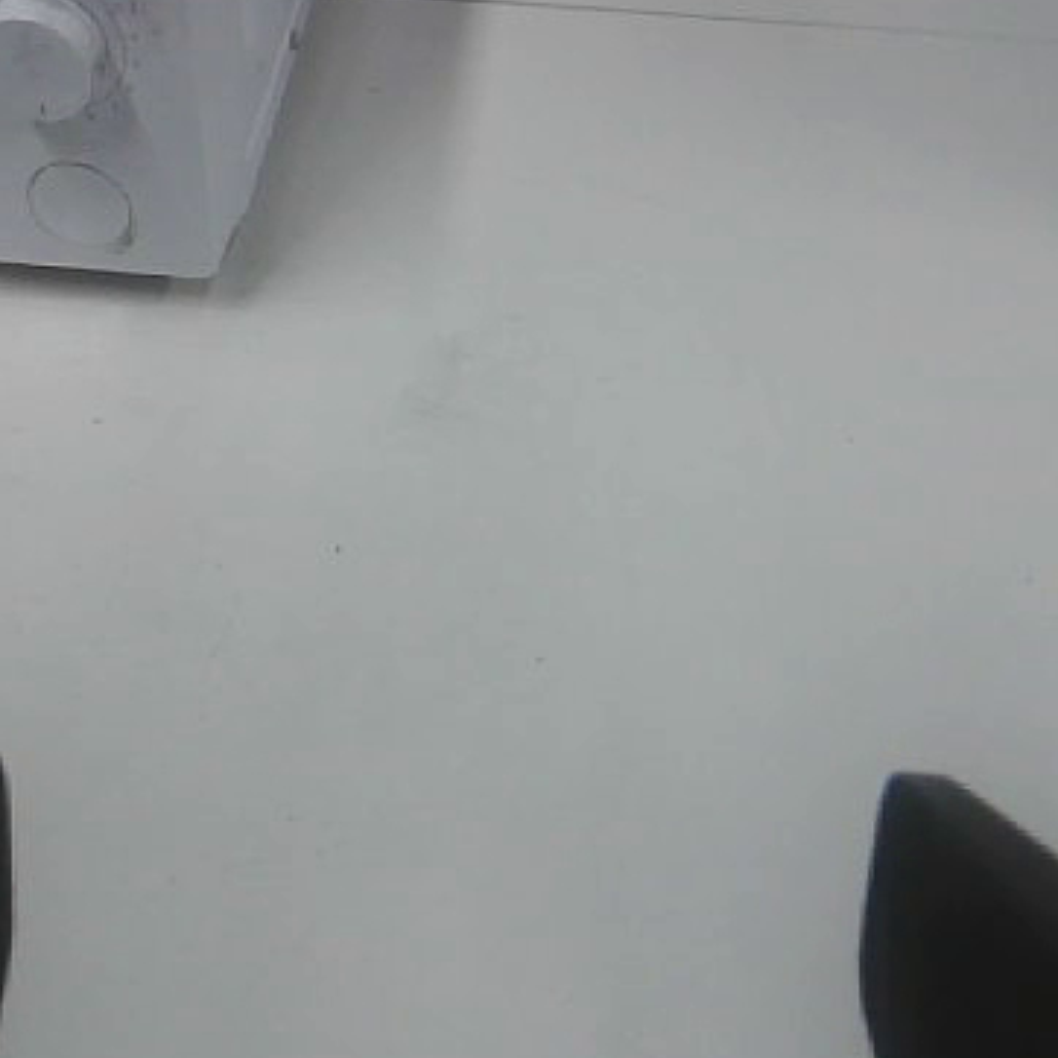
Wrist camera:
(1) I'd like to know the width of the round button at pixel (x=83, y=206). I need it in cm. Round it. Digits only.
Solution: 4
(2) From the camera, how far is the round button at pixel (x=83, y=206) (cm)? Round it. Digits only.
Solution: 51
